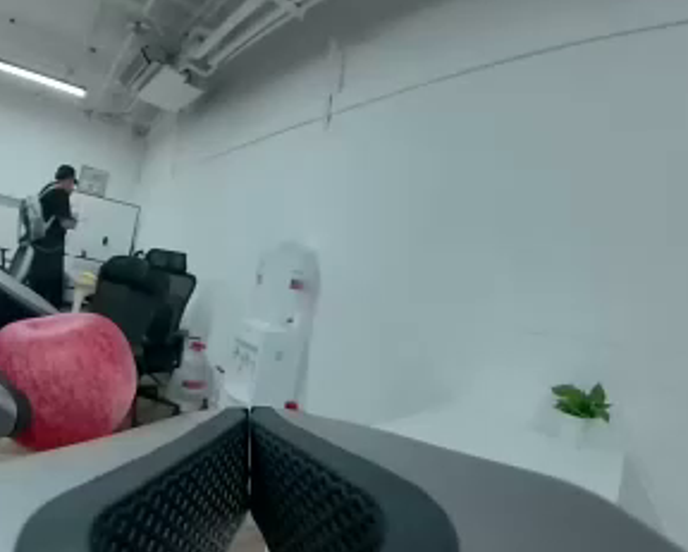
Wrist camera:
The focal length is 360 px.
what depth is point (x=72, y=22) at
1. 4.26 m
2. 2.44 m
2
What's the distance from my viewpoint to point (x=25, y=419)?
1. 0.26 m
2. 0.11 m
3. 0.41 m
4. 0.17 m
2
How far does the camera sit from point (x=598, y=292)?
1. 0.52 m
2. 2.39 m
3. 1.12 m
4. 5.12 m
3
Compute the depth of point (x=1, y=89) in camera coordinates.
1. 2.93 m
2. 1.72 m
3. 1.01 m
1
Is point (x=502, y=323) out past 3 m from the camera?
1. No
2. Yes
1
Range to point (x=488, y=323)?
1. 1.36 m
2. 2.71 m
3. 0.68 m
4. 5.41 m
1
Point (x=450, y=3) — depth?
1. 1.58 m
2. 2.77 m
1
